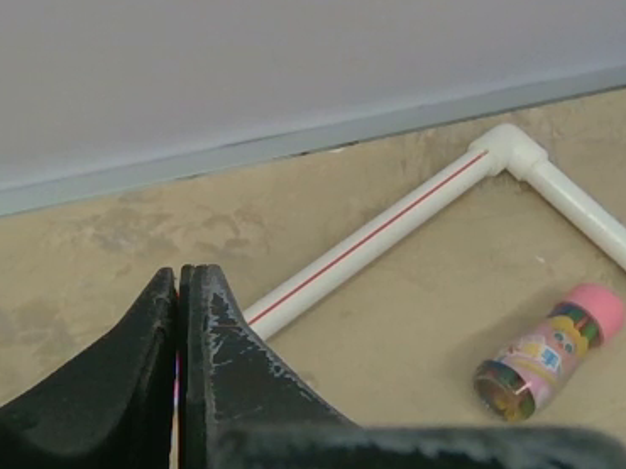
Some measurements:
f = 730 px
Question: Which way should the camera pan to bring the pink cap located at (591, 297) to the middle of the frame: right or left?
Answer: Right

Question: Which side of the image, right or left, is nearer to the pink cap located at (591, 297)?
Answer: Right

